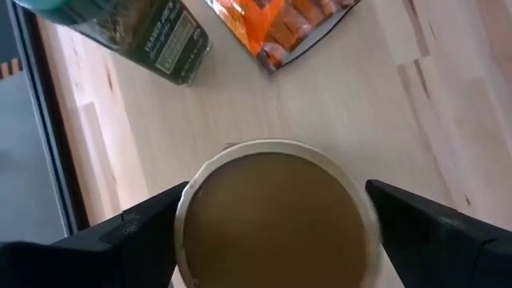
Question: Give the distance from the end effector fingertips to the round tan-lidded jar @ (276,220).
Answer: Approximately 0.029 meters.

